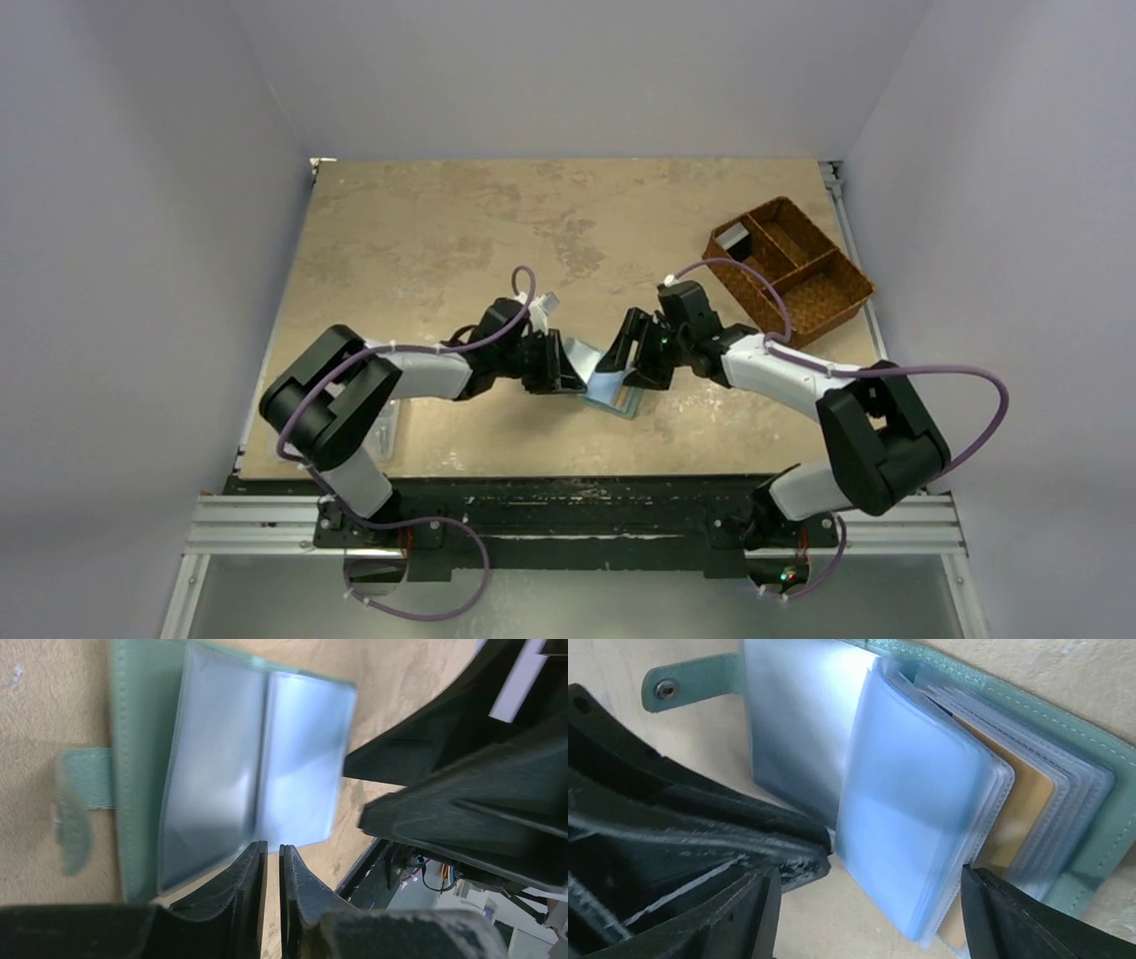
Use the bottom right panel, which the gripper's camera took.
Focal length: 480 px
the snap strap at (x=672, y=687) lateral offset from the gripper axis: Left by 8cm
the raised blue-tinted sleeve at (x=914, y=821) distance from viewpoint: 16cm
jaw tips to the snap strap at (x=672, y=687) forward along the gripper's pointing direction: 9cm
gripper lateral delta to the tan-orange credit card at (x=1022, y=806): Right by 4cm
